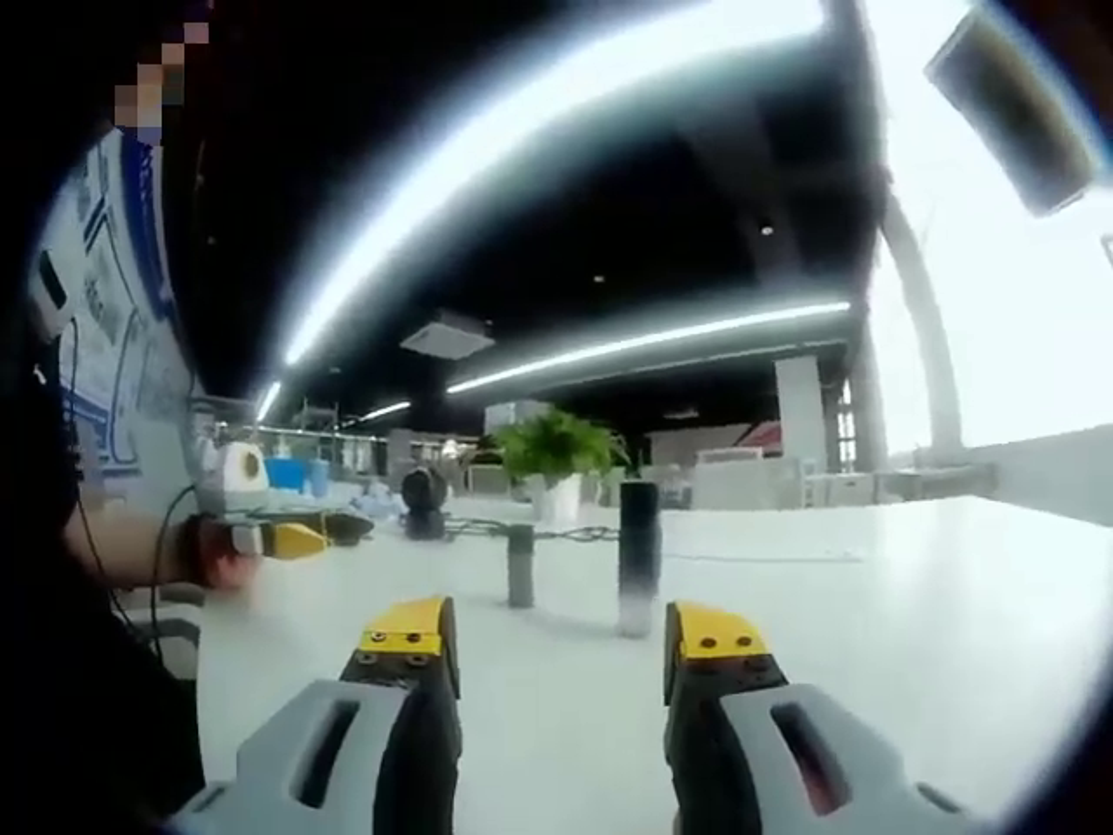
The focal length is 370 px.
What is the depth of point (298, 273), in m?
2.50
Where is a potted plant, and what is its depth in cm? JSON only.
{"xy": [550, 447], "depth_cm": 98.6}
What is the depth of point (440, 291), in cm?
326.8
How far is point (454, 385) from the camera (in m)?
5.26
